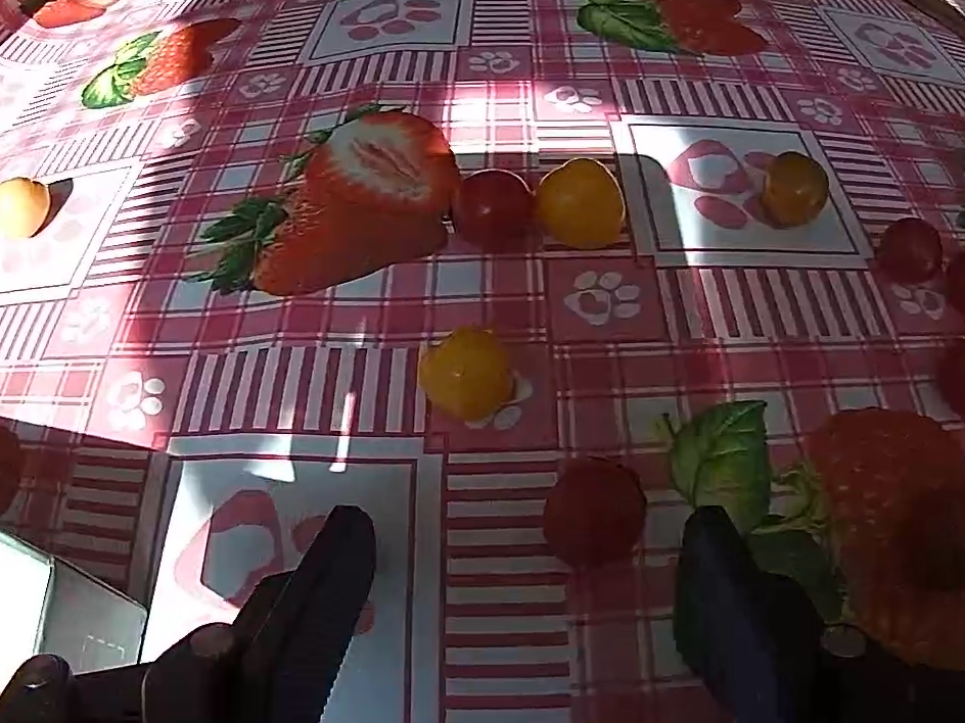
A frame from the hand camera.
**Question:** Suppose the yellow cherry tomato at [467, 377] stays put and the tan round fruit at [18, 201] is blown away from it. Would the tan round fruit at [18, 201] drift to the right in the photo?
**Answer:** no

**Question:** If the screen darkens row by row starting at the bottom, which of the yellow cherry tomato at [467, 377] or the tan round fruit at [18, 201] goes dark first?
**Answer:** the yellow cherry tomato

**Question:** If sunlight bounced off a mirror at the yellow cherry tomato at [467, 377] and landed on the tan round fruit at [18, 201], which way in the frame would the reflected light travel, left or right?
**Answer:** left

